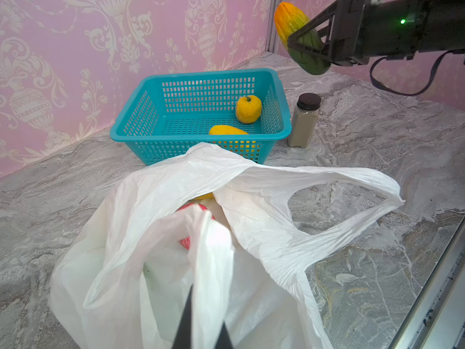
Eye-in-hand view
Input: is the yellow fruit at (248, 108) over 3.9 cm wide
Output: Yes.
